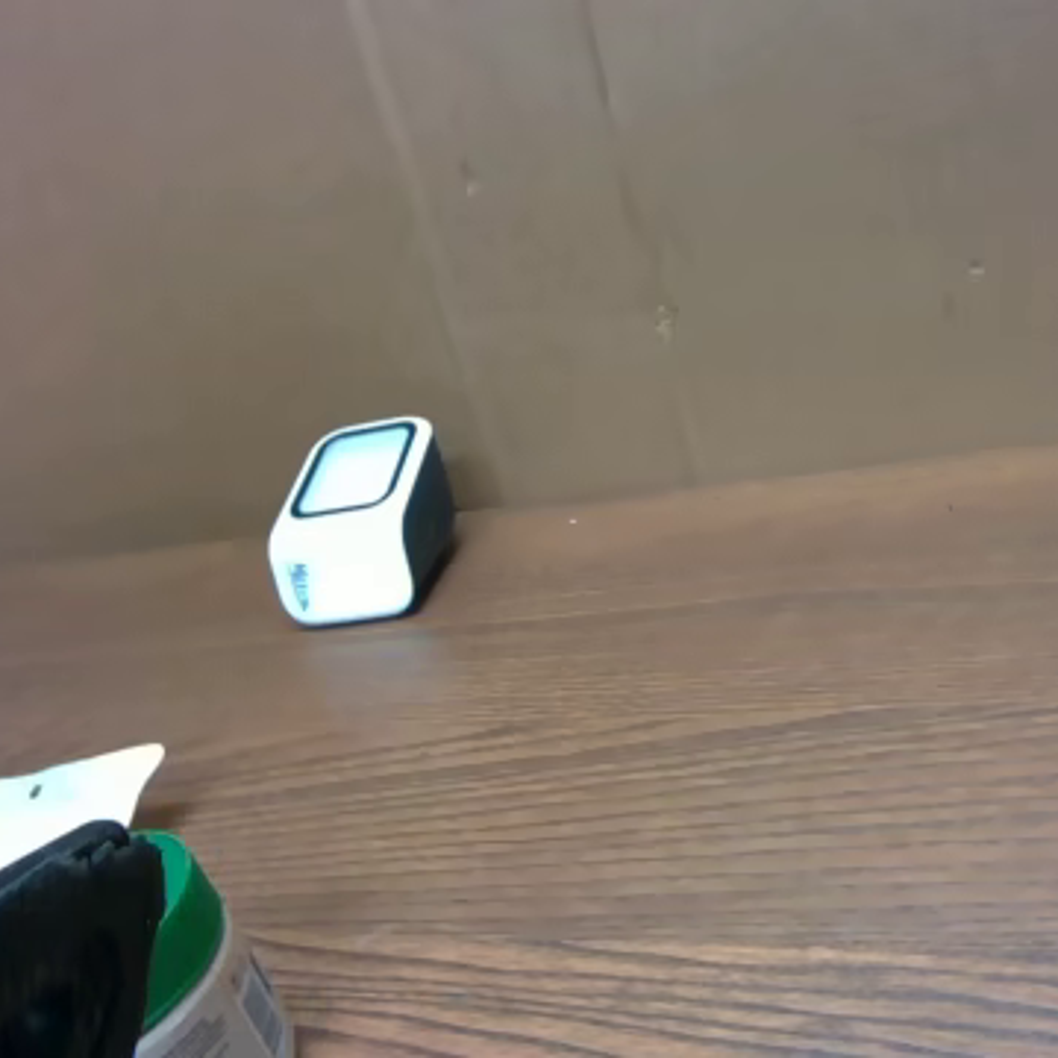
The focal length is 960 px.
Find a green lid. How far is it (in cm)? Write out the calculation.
Pixel: (189, 938)
Edges: (180, 841), (182, 997)
Apparent size = √((182 - 180)² + (997 - 841)²) = 156 px
Physical size ≈ 4.3 cm
Depth = focal length · physical size / apparent size = 960 · 4.3 / 156 = 26.5 cm
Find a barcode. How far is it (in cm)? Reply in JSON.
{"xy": [260, 1009], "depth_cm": 28.9}
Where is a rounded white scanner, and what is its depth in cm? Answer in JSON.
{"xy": [365, 524], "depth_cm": 56.5}
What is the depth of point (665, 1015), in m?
0.294
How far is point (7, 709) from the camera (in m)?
0.592
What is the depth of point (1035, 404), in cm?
58.4
